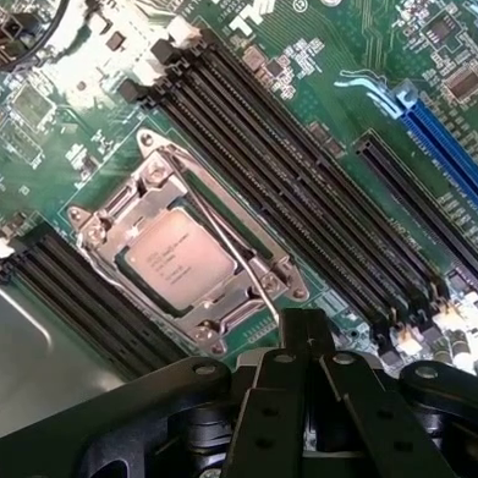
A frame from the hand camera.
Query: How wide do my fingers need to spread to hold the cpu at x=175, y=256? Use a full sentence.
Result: Measured across, the cpu at x=175, y=256 comes to 4.0 cm.
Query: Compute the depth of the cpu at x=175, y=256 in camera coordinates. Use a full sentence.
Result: Seen from the camera, the cpu at x=175, y=256 lies at a depth of 21.6 cm.
